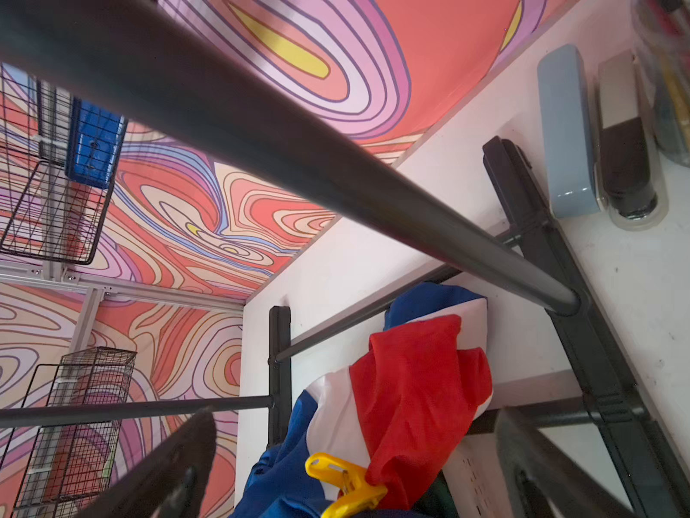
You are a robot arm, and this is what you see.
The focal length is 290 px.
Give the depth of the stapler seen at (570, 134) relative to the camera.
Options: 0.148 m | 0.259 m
0.259 m
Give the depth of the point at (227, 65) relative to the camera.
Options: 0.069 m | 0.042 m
0.069 m
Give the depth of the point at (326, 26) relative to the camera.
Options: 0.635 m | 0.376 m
0.376 m
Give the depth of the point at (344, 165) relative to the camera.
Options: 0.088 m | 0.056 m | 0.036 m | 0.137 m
0.088 m
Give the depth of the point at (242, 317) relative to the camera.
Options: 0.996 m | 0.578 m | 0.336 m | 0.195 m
0.996 m
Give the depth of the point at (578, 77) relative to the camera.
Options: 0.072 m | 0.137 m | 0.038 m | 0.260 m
0.260 m
